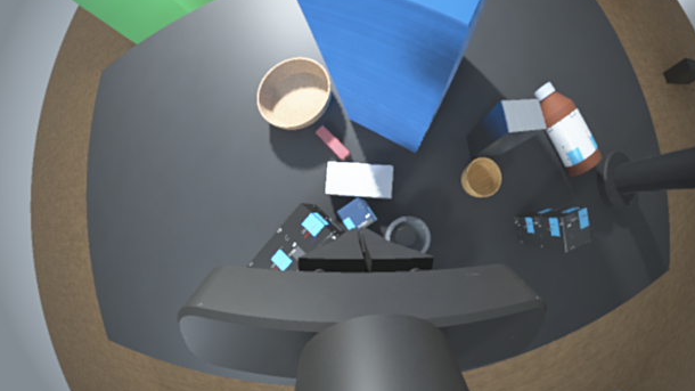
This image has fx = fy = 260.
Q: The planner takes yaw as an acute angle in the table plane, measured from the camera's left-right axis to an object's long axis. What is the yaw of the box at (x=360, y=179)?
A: 4°.
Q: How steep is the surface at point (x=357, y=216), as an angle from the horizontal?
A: 0°.
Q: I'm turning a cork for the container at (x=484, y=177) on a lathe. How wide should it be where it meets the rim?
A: 4.2 cm.
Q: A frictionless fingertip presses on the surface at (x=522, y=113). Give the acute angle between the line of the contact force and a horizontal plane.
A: 90°.
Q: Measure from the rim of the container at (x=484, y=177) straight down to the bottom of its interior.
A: 2.6 cm.
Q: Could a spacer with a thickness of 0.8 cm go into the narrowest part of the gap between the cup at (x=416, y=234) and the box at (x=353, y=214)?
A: Yes.
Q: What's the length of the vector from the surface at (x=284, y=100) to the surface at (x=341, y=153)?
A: 11.3 cm.
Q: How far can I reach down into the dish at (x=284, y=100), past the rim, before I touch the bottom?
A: 2.7 cm.
